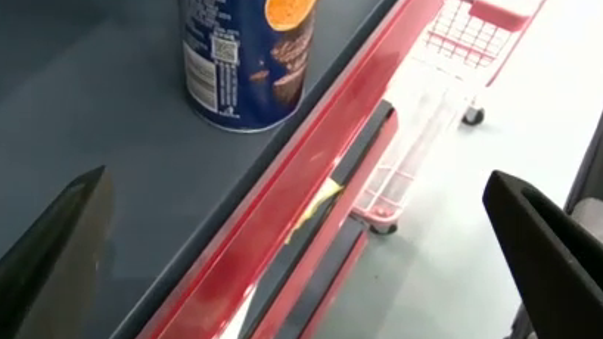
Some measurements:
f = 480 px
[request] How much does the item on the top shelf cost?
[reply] I can't tell its price from this photo.
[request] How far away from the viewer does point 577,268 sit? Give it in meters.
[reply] 0.100 m
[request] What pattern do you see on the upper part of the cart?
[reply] A wire grid pattern.
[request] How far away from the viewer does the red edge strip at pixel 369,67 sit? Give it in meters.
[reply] 0.314 m
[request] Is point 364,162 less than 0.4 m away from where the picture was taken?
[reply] no
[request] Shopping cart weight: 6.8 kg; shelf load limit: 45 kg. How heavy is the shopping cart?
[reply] The shopping cart weighs 6.8 kg.
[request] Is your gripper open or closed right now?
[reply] It's open.
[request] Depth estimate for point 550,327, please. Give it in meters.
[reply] 0.105 m
